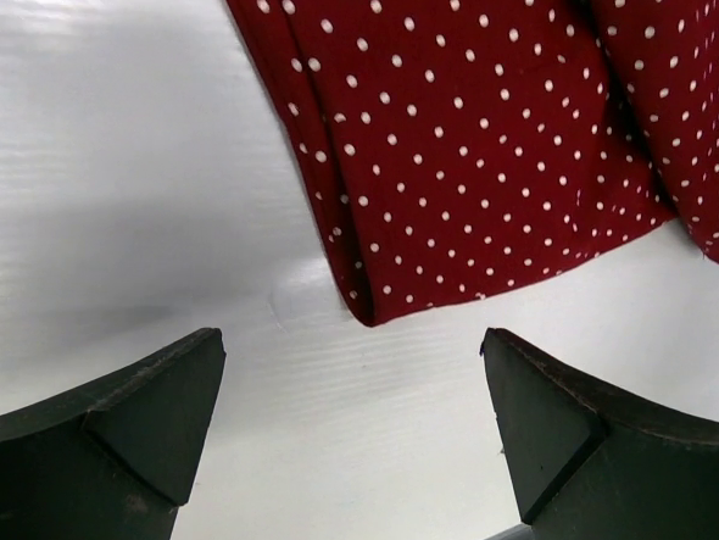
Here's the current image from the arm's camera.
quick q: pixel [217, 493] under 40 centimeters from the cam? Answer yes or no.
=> yes
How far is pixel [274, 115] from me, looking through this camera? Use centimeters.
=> 15.4 centimeters
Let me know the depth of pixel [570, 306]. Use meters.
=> 0.255 meters
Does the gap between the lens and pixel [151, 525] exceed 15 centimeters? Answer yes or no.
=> no
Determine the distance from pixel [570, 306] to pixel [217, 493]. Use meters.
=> 0.197 meters
